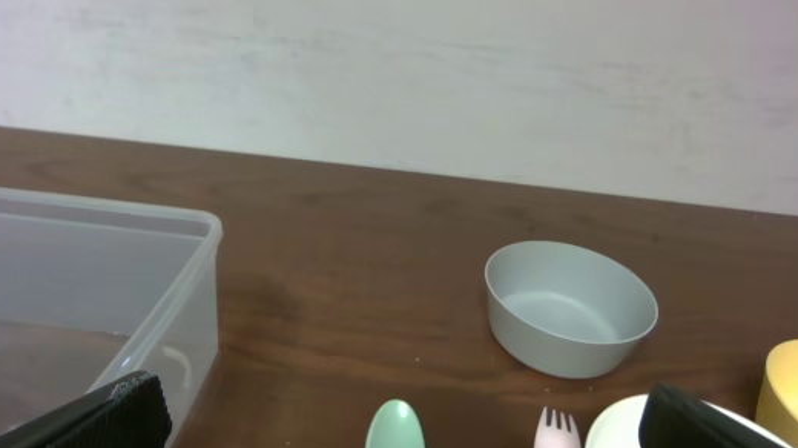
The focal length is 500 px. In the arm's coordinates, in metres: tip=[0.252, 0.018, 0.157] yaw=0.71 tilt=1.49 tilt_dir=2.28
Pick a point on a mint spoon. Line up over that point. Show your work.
Mint spoon: pixel (395, 438)
Going straight down, the gripper lands: below the image
Gap right in the image ≈ 0.004 m
Gap up in the image ≈ 0.121 m
Image right, in the arm's axes = (cos(yaw), sin(yaw)) = (cos(0.71), sin(0.71)) = (0.758, 0.652)
Image up, in the arm's axes = (-sin(yaw), cos(yaw)) = (-0.652, 0.758)
Move = gap right · image right + gap up · image up = 0.004 · (0.758, 0.652) + 0.121 · (-0.652, 0.758) = (-0.076, 0.094) m
Target = tip + move = (0.252, 0.018) + (-0.076, 0.094) = (0.176, 0.112) m
Length of the move = √((-0.076)² + 0.094²) = 0.121 m
Already lined up (within 0.02 m)? 0.121 ≥ 0.02, so no
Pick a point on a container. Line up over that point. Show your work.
Container: pixel (65, 283)
Going straight down, the gripper lands: below the image
Gap right in the image ≈ -0.210 m
Gap up in the image ≈ 0.196 m
Image right, in the arm's axes = (cos(yaw), sin(yaw)) = (cos(0.71), sin(0.71)) = (0.758, 0.652)
Image up, in the arm's axes = (-sin(yaw), cos(yaw)) = (-0.652, 0.758)
Move = gap right · image right + gap up · image up = -0.210 · (0.758, 0.652) + 0.196 · (-0.652, 0.758) = (-0.287, 0.012) m
Target = tip + move = (0.252, 0.018) + (-0.287, 0.012) = (-0.035, 0.030) m
Length of the move = √((-0.287)² + 0.012²) = 0.287 m
Already lined up (within 0.02 m)? 0.287 ≥ 0.02, so no
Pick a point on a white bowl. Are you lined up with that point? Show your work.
White bowl: pixel (573, 306)
Going straight down, the gripper lands: below the image
Gap right in the image ≈ 0.148 m
Gap up in the image ≈ 0.260 m
Image right, in the arm's axes = (cos(yaw), sin(yaw)) = (cos(0.71), sin(0.71)) = (0.758, 0.652)
Image up, in the arm's axes = (-sin(yaw), cos(yaw)) = (-0.652, 0.758)
Move = gap right · image right + gap up · image up = 0.148 · (0.758, 0.652) + 0.260 · (-0.652, 0.758) = (-0.057, 0.294) m
Target = tip + move = (0.252, 0.018) + (-0.057, 0.294) = (0.195, 0.312) m
Length of the move = √((-0.057)² + 0.294²) = 0.299 m
Lined up (within 0.02 m)? 0.299 ≥ 0.02, so no
